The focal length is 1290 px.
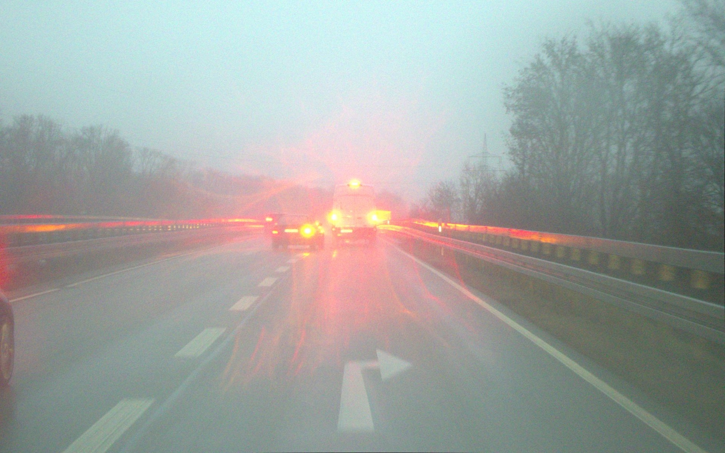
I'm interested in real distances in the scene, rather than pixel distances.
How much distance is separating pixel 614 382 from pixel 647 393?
1.81 ft

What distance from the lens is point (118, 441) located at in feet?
26.9

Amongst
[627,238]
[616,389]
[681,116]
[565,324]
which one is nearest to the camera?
[616,389]

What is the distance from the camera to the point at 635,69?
102ft

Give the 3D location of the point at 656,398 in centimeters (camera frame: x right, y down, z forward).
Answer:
(237, 140, 1034)

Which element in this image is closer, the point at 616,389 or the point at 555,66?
the point at 616,389

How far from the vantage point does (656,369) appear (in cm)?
1203

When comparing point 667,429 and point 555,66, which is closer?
point 667,429

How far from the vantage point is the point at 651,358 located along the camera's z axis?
42.0 feet

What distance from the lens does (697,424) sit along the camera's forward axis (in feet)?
30.5

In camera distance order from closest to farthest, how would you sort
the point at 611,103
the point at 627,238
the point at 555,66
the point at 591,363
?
the point at 591,363, the point at 627,238, the point at 611,103, the point at 555,66

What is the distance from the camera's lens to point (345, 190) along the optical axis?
56.5 metres

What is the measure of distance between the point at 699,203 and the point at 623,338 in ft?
46.7

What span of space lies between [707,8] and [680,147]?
785 cm

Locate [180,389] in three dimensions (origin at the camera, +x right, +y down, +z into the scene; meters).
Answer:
(-1.46, 1.35, 10.51)

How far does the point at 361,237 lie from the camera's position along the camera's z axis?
56309 millimetres

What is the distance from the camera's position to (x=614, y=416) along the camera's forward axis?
30.7 ft

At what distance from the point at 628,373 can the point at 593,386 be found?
69 cm

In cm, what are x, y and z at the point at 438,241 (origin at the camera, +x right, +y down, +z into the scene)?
(254, 64, 4165)

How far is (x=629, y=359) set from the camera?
12716mm

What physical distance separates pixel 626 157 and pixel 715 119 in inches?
273

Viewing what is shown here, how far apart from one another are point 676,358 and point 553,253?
7910 mm

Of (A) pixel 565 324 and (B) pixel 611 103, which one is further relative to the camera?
(B) pixel 611 103
